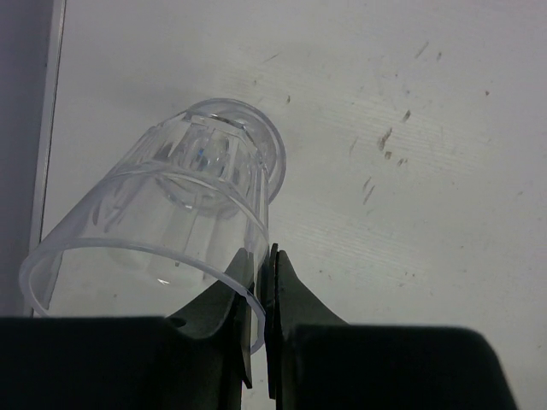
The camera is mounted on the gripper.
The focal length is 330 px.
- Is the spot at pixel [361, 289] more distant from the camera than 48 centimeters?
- No
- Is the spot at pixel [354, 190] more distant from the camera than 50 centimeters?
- No
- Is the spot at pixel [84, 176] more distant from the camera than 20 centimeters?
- Yes
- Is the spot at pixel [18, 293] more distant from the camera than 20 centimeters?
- Yes
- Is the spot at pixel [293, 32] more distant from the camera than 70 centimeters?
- No
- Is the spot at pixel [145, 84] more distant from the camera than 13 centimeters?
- Yes
